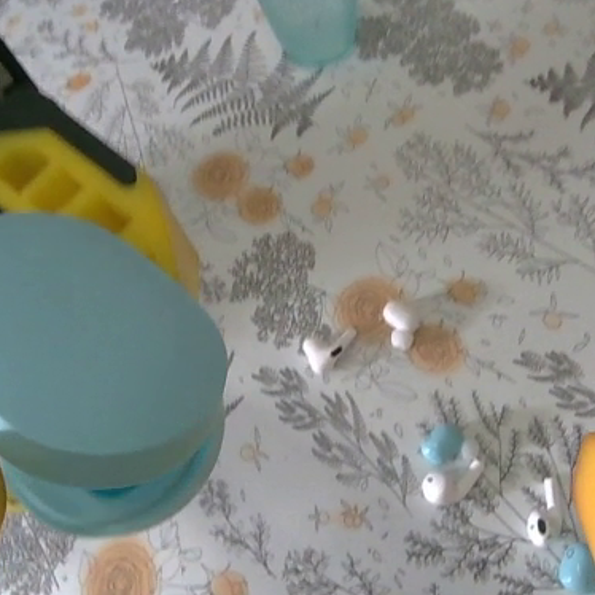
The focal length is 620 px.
Estimate how far the white earbuds at x=325, y=352 sits to the left or right of the gripper tips.
1. left: 1 inch 2. right: 1 inch
2. right: 1 inch
How deep is the white earbuds at x=325, y=352 relative to the fingertips, in the gripper's pointing direction?
1. 2 inches 2. 4 inches 3. 8 inches 4. 1 inch
3. 8 inches
